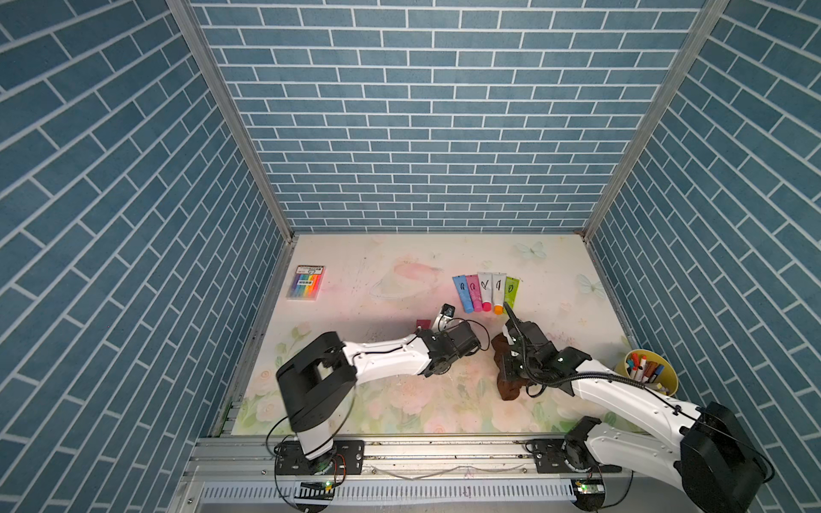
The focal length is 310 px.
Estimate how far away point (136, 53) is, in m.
0.613
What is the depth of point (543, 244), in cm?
122.4
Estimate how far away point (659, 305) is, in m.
0.901
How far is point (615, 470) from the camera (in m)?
0.738
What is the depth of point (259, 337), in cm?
98.4
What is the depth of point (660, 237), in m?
0.891
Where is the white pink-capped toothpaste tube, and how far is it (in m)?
(485, 278), 1.083 m
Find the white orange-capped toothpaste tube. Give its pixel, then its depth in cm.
(499, 279), 107.4 cm
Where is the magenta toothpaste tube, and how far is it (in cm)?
(473, 280), 108.7 cm
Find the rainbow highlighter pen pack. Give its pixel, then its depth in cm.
(305, 284), 106.3 cm
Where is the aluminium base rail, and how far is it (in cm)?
(397, 475), 73.4 cm
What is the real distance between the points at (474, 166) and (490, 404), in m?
0.729
